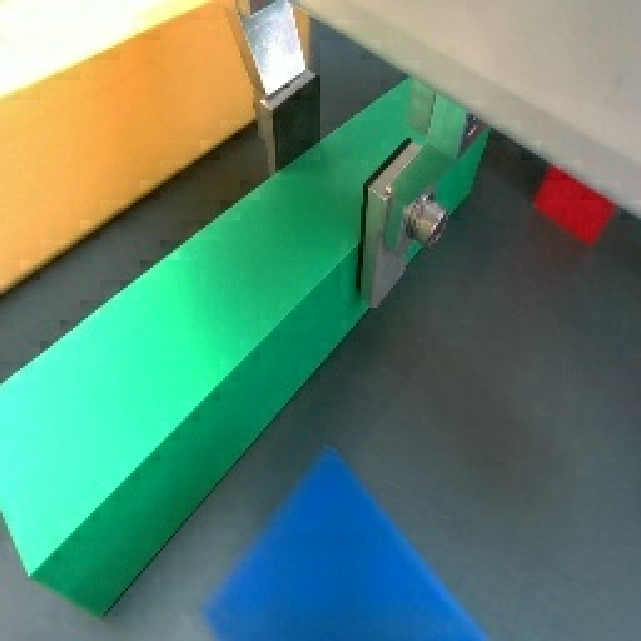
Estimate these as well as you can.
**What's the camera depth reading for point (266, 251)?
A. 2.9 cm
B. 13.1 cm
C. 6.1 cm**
B

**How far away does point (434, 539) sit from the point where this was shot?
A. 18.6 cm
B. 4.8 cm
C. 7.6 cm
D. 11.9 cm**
D

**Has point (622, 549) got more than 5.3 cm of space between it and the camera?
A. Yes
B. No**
A

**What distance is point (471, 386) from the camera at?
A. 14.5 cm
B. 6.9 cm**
A

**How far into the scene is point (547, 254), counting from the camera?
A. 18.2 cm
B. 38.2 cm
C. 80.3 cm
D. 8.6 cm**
A

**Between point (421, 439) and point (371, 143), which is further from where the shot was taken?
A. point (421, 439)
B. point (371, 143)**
B

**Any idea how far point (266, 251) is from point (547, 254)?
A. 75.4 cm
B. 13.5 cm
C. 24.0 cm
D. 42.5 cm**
B

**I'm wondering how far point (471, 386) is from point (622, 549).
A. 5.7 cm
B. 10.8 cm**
A

